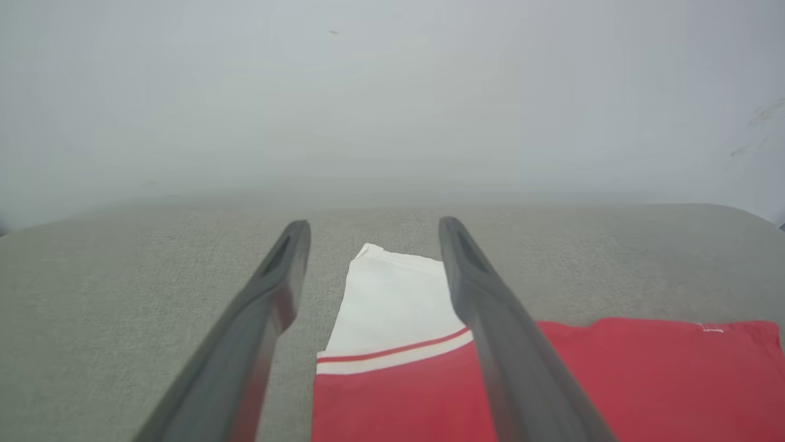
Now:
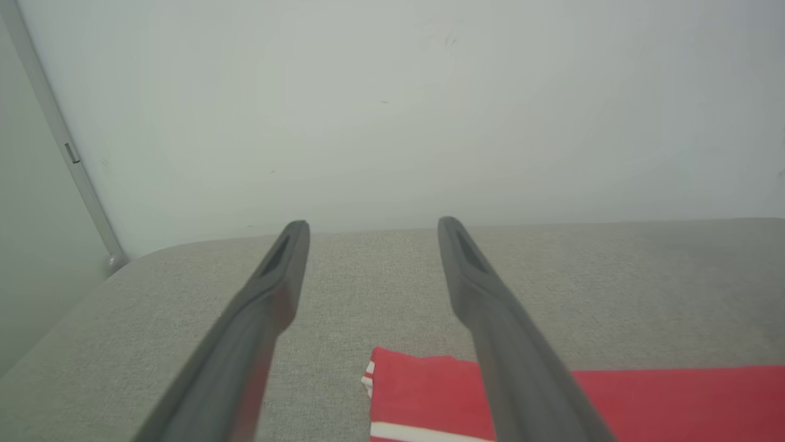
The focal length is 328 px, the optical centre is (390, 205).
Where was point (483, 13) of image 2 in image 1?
out of view
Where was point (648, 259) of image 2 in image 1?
[623, 279]
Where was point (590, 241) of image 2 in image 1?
[564, 248]
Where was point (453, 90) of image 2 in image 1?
[427, 31]
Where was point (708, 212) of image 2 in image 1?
[660, 191]
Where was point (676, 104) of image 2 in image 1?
[670, 80]
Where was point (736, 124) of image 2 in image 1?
[717, 108]
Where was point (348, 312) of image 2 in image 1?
[276, 374]
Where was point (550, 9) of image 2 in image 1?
out of view
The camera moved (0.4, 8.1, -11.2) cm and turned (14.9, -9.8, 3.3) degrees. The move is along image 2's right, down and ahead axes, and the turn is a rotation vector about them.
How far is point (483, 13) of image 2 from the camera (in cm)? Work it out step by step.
Match in image 1: out of view, so can't triangulate
Depth by eye ≈ 50.0 cm
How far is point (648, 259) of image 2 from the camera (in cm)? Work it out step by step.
Match in image 1: (623, 279)
Lens distortion: small
Without the rotation = (623, 279) rotated by (-14.9, 9.8, -3.3) degrees = (762, 379)
Disparity in y = 379 - 259 = 120 px
Pixels from centre = 379 - 205 = 174 px
Depth = (focal length * move down - pixels from centre * move ahead) / disparity = (328 * 8.1 - 174 * (-11.2)) / 120 = (2656.8 - (-1948.8)) / 120 = 4605.6 / 120 = 38.4 cm
